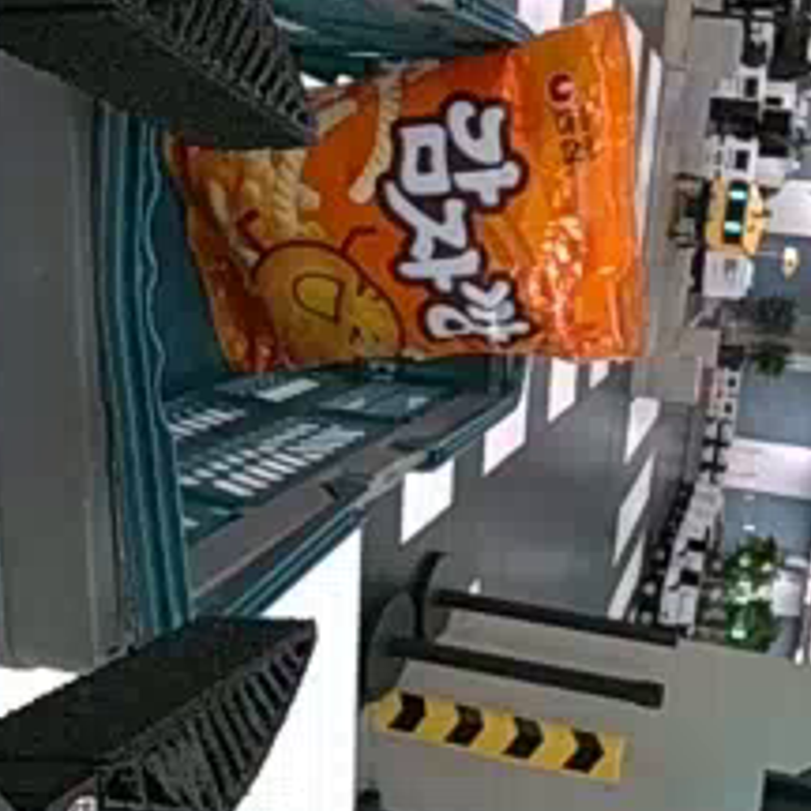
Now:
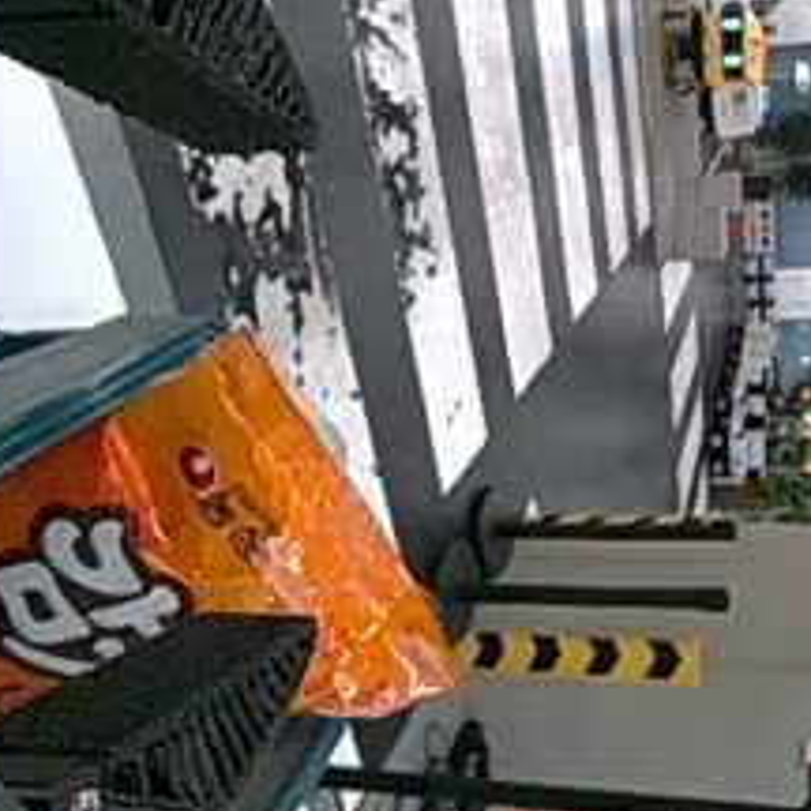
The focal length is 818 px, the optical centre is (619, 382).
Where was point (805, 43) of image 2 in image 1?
[794, 235]
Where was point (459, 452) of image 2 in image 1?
[423, 507]
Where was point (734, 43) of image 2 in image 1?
[736, 211]
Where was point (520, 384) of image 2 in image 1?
[490, 462]
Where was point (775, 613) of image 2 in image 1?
[702, 726]
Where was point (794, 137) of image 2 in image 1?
[771, 316]
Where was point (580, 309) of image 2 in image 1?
[555, 412]
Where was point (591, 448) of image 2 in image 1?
[537, 551]
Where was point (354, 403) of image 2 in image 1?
hidden
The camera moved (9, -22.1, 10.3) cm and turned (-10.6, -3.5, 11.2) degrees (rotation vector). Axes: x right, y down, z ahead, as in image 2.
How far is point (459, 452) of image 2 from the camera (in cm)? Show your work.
Match in image 1: (423, 507)
Lens distortion: small
With the camera's turn undone = (423, 507) rotated by (10.6, 3.5, -11.2) degrees = (490, 385)
Disparity in y = 385 − 452 = -67 px
Pixels from centre = 385 − 382 = 3 px
Depth = (focal length × move down − pixels from centre × move ahead) ÷ disparity = (818 × (-22.1) − 3 × 10.3) ÷ (-67) = (-18077.8 − 30.9) ÷ (-67) = -18108.7 ÷ (-67) = 270.3 cm
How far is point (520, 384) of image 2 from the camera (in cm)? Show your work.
Match in image 1: (490, 462)
Lens distortion: small
With the camera's turn undone = (490, 462) rotated by (10.6, 3.5, -11.2) degrees = (544, 330)
Disparity in y = 330 − 384 = -54 px
Pixels from centre = 330 − 382 = -52 px
Depth = (focal length × move down − pixels from centre × move ahead) ÷ disparity = (818 × (-22.1) − (-52) × 10.3) ÷ (-54) = (-18077.8 − (-535.6)) ÷ (-54) = -17542.2 ÷ (-54) = 324.9 cm
